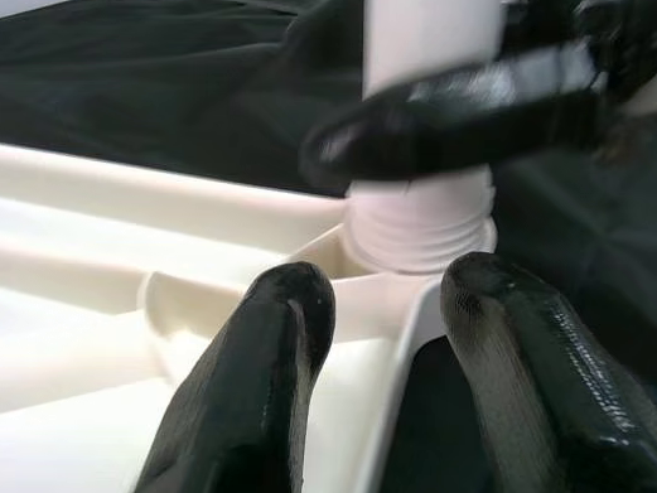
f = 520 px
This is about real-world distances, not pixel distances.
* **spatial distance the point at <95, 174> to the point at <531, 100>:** 0.205 meters
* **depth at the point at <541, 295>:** 0.075 meters
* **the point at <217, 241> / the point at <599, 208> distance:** 0.194 meters
